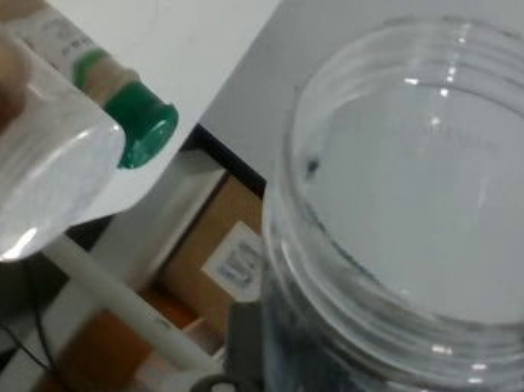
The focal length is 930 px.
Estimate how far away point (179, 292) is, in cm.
140.7
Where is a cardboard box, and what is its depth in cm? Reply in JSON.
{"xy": [214, 271], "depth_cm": 137.7}
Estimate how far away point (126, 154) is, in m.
0.420
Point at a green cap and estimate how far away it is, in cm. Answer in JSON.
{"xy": [149, 119], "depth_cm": 41.5}
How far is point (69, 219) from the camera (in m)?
0.355
